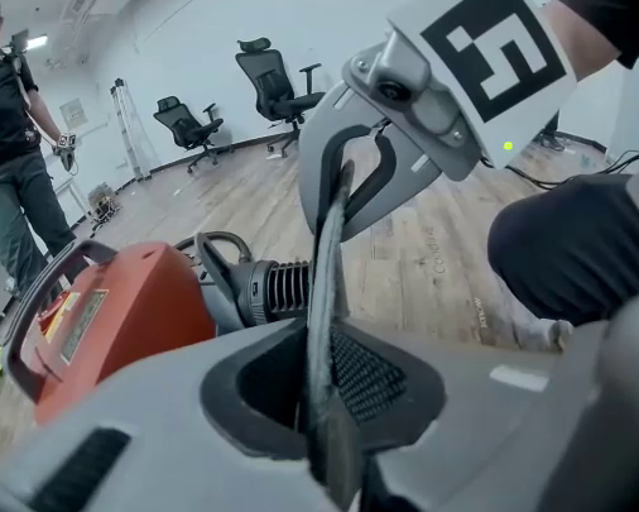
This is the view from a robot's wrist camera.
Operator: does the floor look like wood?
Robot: yes, wood planks
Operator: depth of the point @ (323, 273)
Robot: 0.11 m
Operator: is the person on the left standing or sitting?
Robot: standing
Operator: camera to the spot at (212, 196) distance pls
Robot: 1.28 m
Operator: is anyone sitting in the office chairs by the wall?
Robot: no, they're empty
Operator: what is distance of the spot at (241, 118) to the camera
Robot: 2.00 m
